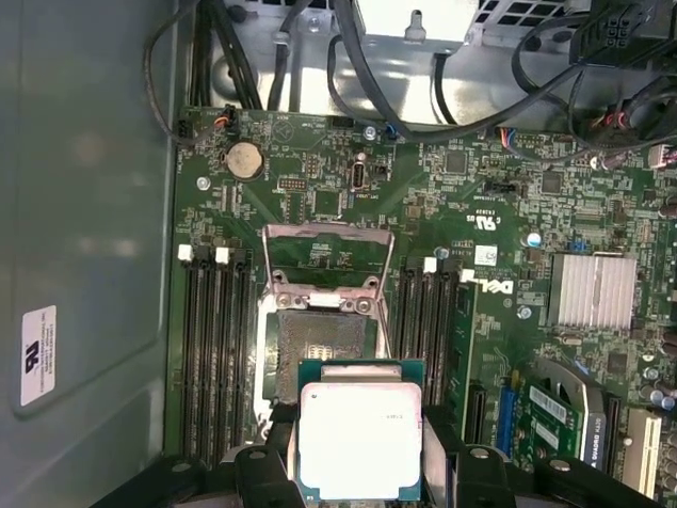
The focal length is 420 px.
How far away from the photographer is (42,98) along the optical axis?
0.429ft

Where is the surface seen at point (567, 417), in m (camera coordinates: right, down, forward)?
(0.106, 0.076, 0.193)

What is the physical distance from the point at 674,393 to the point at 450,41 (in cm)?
24.6

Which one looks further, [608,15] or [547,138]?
[547,138]

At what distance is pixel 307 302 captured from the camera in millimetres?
247

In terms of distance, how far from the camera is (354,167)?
0.239 m

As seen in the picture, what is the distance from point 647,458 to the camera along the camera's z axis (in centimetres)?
24.8

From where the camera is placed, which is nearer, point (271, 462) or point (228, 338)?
point (271, 462)

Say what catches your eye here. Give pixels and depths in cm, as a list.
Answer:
- socket (317, 344): 24.9 cm
- cpu (359, 438): 14.1 cm
- motherboard (477, 175): 25.2 cm

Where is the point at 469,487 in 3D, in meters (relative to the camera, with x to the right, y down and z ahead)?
(0.028, 0.050, 0.089)

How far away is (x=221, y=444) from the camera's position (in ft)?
0.830

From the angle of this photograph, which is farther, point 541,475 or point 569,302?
point 569,302

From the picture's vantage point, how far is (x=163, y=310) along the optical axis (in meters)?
0.246

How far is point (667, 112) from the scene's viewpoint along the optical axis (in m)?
0.249

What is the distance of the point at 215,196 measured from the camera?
0.248 m

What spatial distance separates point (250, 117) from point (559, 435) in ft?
0.767
